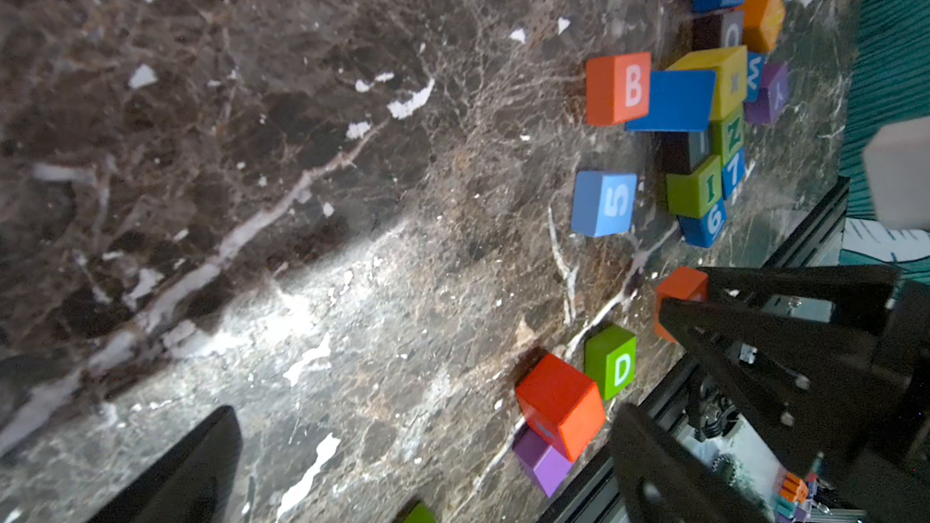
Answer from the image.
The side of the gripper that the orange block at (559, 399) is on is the right.
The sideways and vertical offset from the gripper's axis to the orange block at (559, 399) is 6.5 cm right and 7.1 cm down.
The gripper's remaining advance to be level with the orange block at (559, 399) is 6.3 cm.
